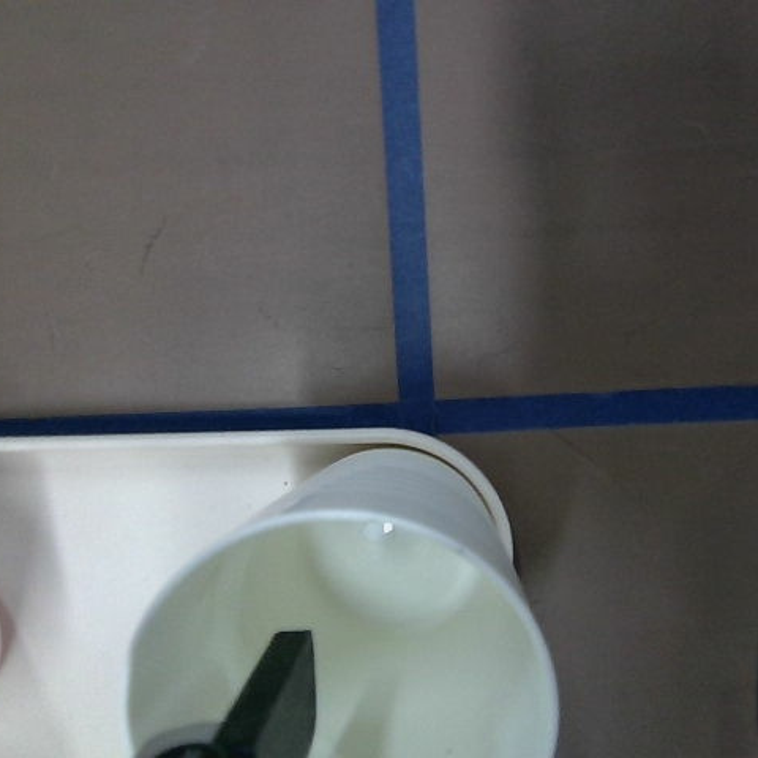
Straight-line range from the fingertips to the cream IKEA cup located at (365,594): 2.8 inches.
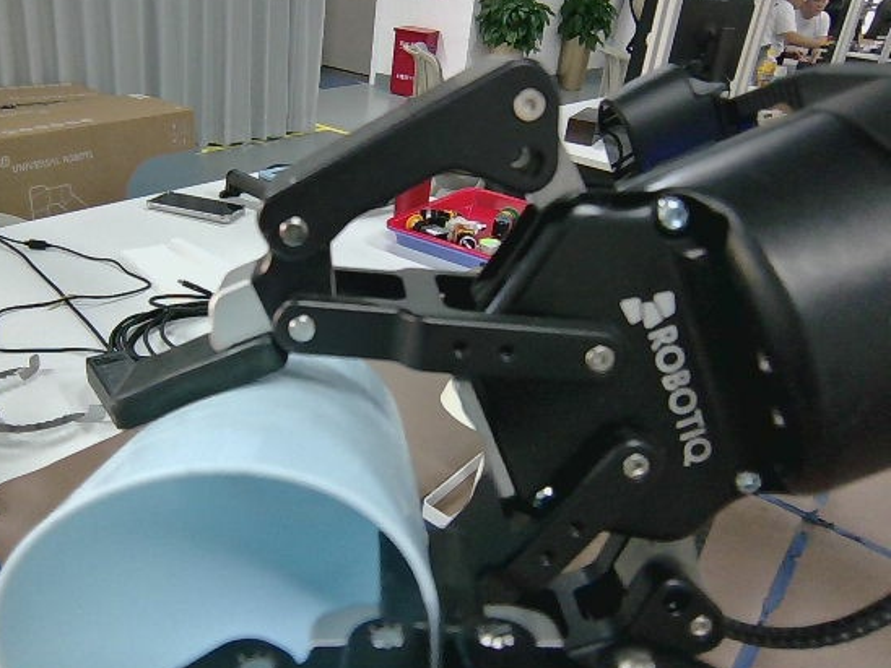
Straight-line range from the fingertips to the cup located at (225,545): 2.0 inches.
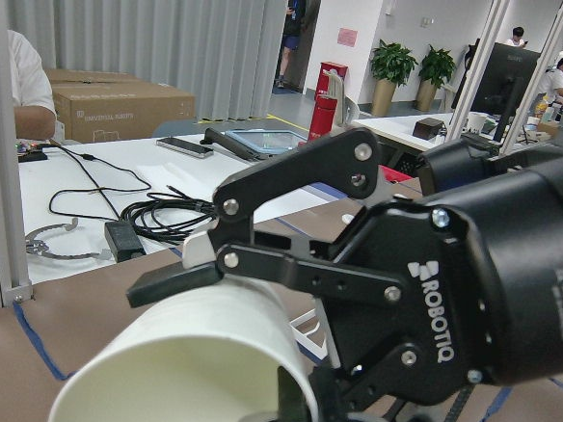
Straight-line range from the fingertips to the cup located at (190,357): 2.4 inches.
